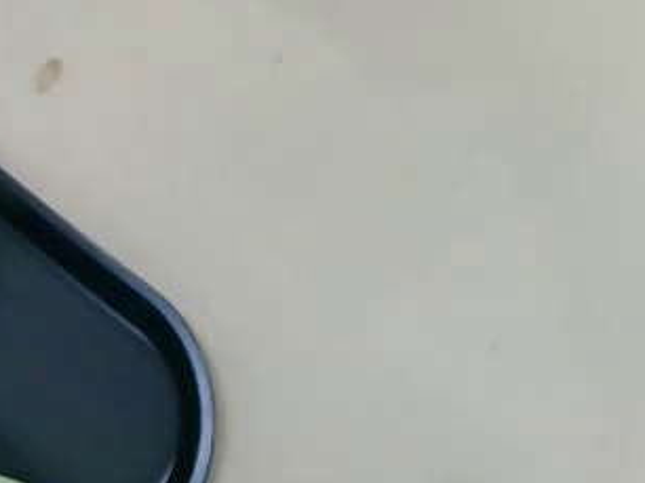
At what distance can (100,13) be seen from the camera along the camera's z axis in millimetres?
323

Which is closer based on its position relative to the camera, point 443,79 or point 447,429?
point 447,429

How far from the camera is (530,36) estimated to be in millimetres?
322

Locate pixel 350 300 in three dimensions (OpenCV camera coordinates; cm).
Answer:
(1.0, 2.2, 28.4)

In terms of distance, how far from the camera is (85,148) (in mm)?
303

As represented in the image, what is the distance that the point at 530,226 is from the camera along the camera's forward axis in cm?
29.4

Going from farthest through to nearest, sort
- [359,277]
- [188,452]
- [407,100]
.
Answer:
[407,100] → [359,277] → [188,452]

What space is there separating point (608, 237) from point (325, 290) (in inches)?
4.53

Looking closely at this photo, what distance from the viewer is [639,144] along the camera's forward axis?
306 millimetres

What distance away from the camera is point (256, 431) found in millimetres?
269

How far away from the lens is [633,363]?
277 millimetres

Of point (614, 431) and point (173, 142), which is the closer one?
point (614, 431)

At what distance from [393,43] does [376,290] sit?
10.8cm

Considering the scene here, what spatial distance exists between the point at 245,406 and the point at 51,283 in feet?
0.292

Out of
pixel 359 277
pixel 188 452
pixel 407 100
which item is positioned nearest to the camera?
pixel 188 452

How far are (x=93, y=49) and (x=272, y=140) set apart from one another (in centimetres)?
9.2

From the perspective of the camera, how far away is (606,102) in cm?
31.2

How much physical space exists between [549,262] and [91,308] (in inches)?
6.94

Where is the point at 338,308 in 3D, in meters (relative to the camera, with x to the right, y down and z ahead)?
(0.006, 0.025, 0.283)

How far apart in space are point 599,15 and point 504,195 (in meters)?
0.106

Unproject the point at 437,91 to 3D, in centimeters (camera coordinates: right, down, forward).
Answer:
(4.6, -6.3, 31.2)

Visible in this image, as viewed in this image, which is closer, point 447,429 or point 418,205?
point 447,429

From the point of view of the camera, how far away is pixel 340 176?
0.299 meters
